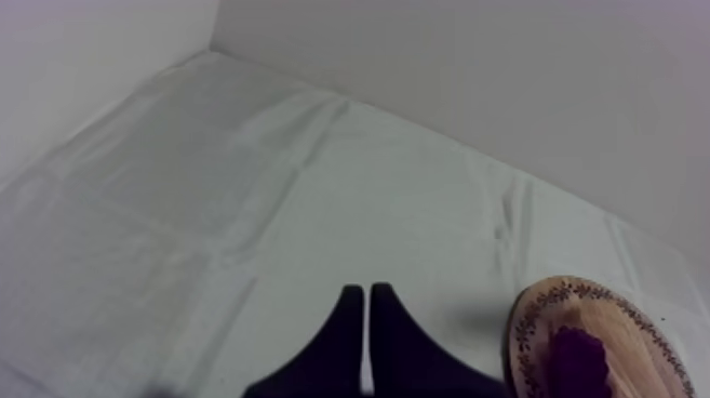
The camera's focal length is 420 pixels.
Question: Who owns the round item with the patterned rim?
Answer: I can't tell from the photo who owns it.

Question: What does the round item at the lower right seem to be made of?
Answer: It seems to be made of wood.

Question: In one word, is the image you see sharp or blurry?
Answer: Blurry

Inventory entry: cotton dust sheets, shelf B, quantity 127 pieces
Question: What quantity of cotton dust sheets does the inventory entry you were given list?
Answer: 127 pieces

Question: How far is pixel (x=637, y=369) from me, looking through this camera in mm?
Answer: 401 millimeters

